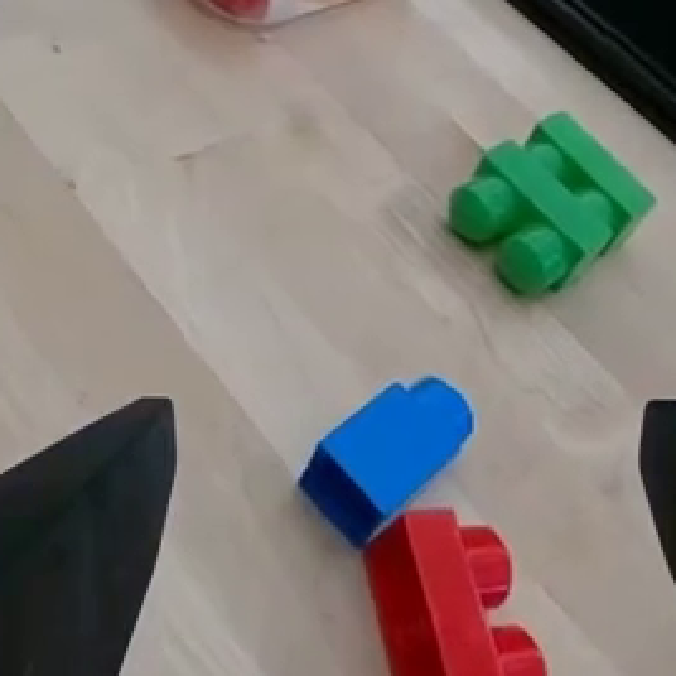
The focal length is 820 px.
### How wide is the blue block at (x=387, y=450) where the fingers would close on it?
Close to 3.2cm.

### Give an estimate of the overall length of the blue block at (x=387, y=450).
It's about 6.2cm long.

### Which is closer to where the photo was taken from, the blue block at (x=387, y=450) or the green block at (x=548, y=203)?
Closer: the blue block

